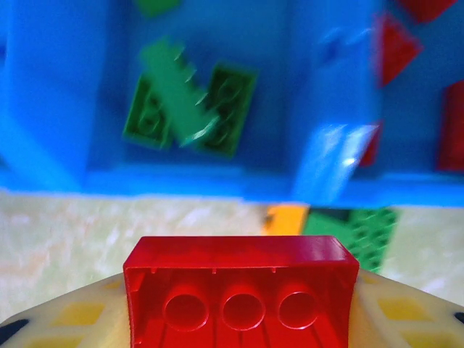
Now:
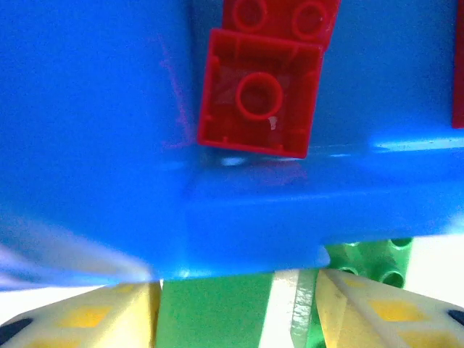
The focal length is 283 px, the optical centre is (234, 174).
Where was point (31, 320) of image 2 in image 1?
on the gripper
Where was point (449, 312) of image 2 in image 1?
on the gripper
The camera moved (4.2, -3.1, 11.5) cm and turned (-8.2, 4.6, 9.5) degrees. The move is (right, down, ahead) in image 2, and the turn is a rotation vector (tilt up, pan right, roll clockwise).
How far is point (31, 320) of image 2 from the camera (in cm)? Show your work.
Same point in image 1: it moves with the camera, so can't triangulate
Depth ~ 6.4 cm
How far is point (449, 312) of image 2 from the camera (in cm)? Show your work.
Same point in image 1: it moves with the camera, so can't triangulate
Depth ~ 6.2 cm
